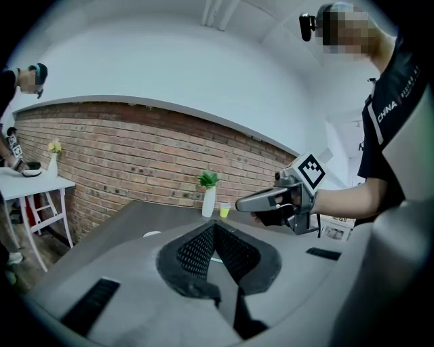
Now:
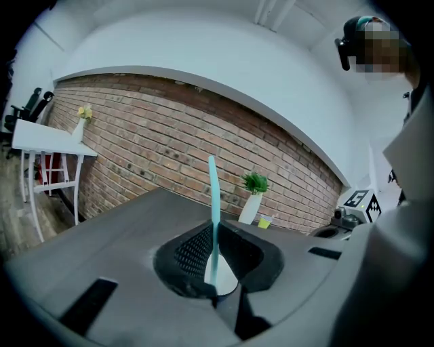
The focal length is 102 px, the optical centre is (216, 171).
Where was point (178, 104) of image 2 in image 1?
[134, 125]
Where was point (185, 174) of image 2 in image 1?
[152, 184]
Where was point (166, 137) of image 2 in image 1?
[129, 157]
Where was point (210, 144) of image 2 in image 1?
[167, 154]
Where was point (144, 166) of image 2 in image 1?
[117, 185]
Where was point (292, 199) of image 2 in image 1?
[251, 184]
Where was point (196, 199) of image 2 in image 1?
[166, 203]
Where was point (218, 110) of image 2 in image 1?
[169, 123]
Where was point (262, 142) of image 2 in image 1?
[212, 143]
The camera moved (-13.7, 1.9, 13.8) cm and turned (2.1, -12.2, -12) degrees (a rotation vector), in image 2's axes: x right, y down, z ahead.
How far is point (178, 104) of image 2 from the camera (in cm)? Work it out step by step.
Same point in image 1: (134, 125)
Lens distortion: too large to triangulate
Estimated depth ≈ 58.0 cm
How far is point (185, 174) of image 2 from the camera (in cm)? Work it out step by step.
Same point in image 1: (152, 184)
Lens distortion: too large to triangulate
Estimated depth ≈ 60.1 cm
